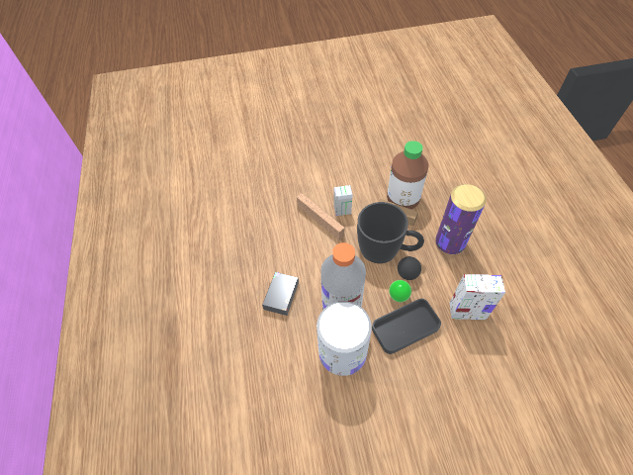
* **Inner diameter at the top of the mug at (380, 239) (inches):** 3.0
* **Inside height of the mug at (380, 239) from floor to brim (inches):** 3.0
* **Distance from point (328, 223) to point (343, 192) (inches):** 2.4
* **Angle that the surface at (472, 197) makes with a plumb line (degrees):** 90
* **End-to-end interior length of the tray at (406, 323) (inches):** 3.8
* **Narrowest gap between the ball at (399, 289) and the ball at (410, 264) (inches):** 0.3
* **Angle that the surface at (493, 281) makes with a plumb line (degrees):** 90
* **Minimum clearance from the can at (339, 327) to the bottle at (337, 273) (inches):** 0.3
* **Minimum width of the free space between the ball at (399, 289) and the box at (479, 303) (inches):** 2.5
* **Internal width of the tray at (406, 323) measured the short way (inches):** 2.0
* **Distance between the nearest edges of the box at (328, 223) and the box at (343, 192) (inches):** 0.8
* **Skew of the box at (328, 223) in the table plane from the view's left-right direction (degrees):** 46
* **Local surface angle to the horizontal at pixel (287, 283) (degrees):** 0
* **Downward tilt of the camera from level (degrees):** 56
